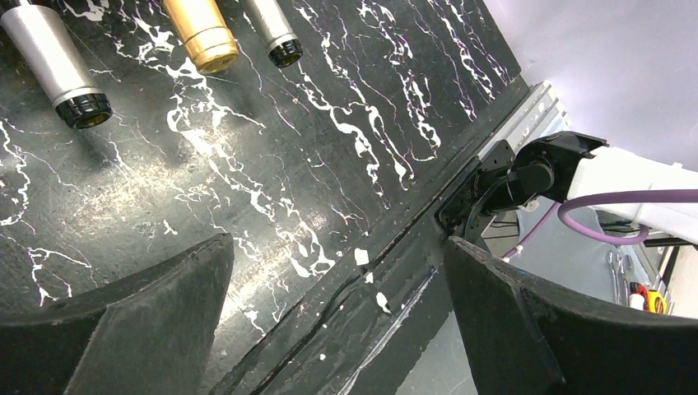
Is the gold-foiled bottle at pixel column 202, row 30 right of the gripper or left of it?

left

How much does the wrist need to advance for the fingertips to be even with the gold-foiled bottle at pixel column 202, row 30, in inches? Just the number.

4.8

